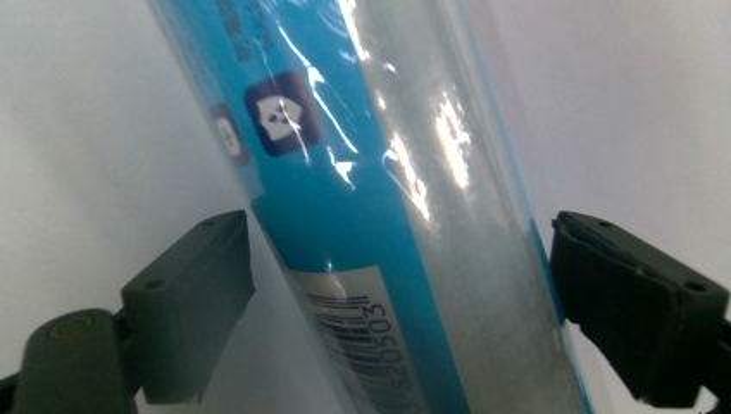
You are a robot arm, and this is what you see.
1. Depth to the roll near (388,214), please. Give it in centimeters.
5.8
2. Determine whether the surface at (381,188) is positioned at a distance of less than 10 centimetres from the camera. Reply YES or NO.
YES
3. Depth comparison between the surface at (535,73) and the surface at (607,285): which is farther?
surface at (535,73)
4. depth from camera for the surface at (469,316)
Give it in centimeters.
6.5
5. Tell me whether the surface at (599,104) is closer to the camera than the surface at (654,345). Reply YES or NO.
NO
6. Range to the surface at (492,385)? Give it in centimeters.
6.7
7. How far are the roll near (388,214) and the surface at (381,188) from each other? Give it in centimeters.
0.4
